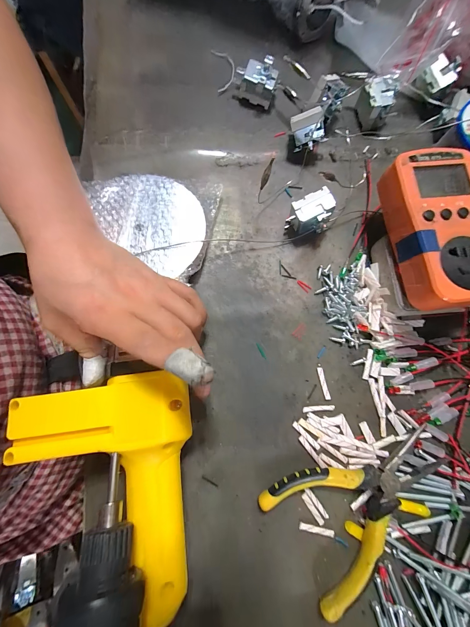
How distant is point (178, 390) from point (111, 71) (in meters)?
0.370

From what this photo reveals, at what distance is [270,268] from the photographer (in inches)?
9.96

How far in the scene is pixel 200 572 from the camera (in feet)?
0.661

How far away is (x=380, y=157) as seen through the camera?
11.08 inches

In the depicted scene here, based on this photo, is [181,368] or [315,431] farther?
[315,431]

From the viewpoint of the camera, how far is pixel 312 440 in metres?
0.220

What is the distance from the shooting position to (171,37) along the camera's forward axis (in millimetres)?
303

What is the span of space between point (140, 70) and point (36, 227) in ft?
0.851

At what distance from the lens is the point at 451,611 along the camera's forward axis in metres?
0.197

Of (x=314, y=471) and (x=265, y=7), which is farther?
(x=265, y=7)

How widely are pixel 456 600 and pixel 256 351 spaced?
24.2cm

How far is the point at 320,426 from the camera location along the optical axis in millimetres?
222

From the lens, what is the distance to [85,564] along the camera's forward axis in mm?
136

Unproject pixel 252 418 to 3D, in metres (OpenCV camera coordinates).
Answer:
(0.015, 0.092, 0.225)

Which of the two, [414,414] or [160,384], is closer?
[160,384]

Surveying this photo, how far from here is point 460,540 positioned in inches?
8.23

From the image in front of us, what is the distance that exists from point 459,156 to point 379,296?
125mm

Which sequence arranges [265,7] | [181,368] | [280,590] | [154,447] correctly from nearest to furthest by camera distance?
[181,368], [154,447], [280,590], [265,7]

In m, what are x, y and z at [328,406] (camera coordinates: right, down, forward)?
(0.083, 0.082, 0.226)

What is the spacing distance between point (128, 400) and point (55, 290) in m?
0.085

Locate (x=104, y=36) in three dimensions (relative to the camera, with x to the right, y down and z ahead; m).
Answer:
(-0.155, -0.329, 0.305)

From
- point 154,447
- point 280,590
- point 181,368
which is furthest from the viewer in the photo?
point 280,590

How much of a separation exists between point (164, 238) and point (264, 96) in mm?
203
